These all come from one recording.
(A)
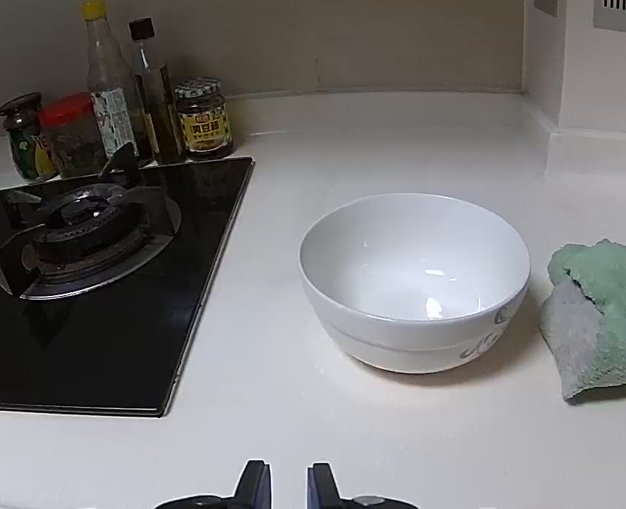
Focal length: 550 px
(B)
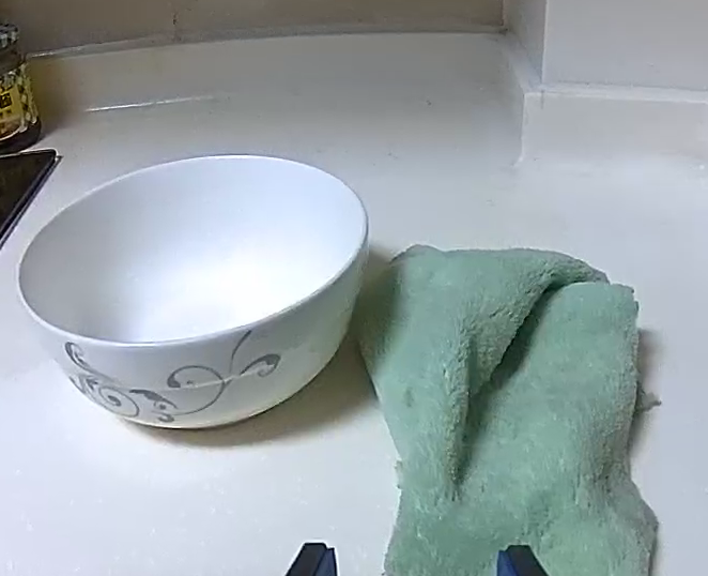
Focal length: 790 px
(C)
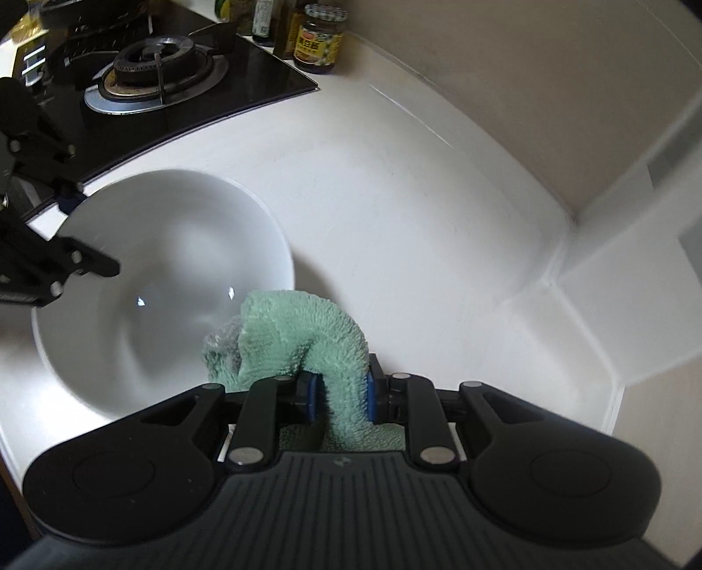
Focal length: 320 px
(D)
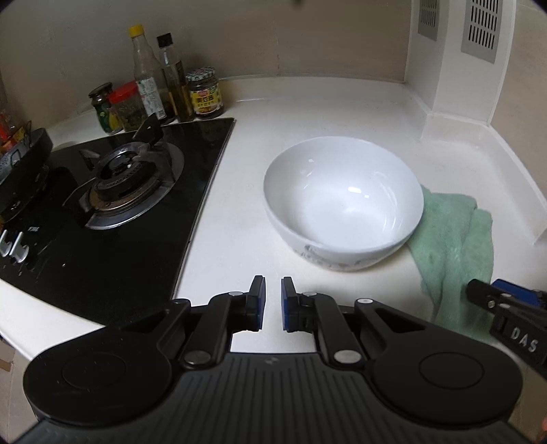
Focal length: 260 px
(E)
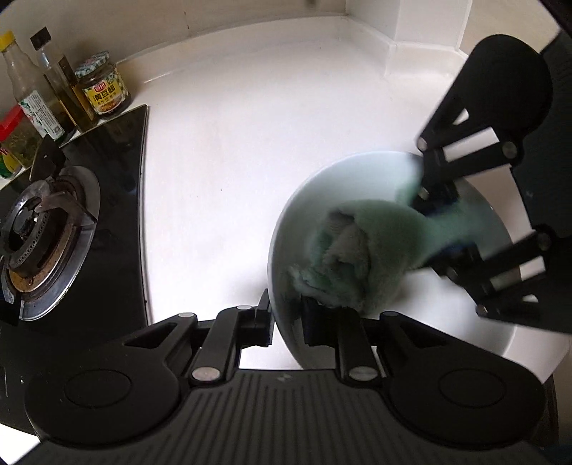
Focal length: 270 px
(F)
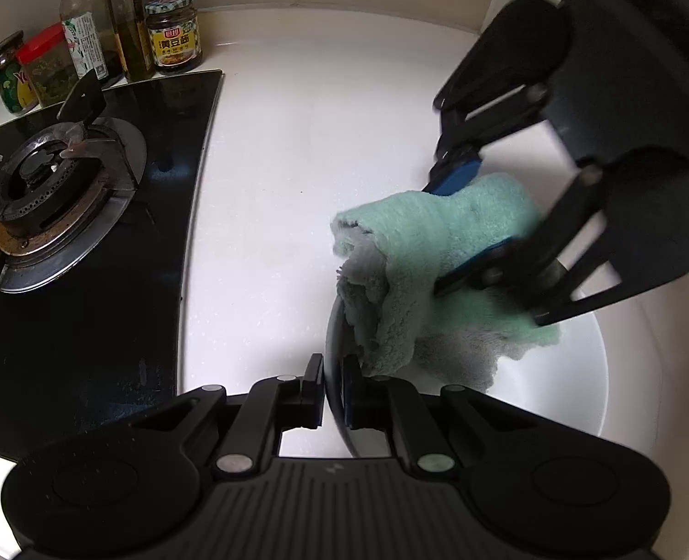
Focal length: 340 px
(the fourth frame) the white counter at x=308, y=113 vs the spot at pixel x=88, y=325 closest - the spot at pixel x=88, y=325
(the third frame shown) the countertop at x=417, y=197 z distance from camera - 0.323 meters
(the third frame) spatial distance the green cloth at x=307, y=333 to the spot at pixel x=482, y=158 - 0.378 meters
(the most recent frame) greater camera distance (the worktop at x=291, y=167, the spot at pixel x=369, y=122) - the spot at pixel x=369, y=122
